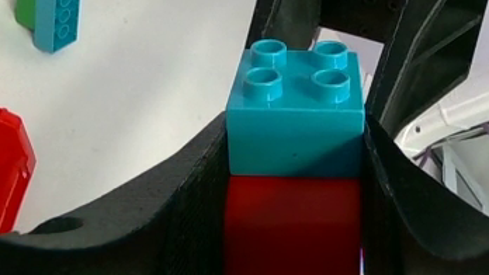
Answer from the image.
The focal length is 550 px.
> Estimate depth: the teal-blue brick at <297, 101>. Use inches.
4.9
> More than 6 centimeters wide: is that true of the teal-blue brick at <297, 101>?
no
